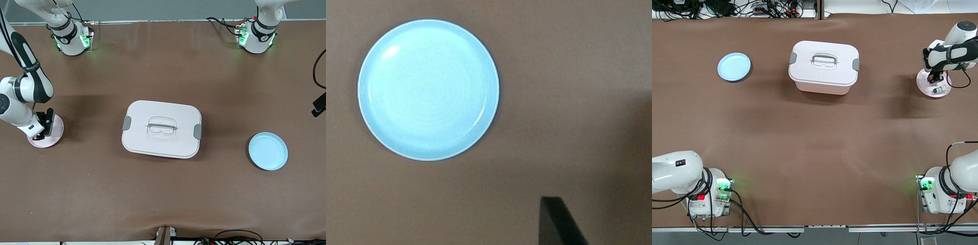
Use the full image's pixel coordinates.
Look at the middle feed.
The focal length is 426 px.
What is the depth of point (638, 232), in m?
0.587
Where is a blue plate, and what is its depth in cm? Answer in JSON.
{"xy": [429, 90], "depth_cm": 57.2}
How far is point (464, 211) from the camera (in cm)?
57.6
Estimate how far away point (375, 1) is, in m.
0.576
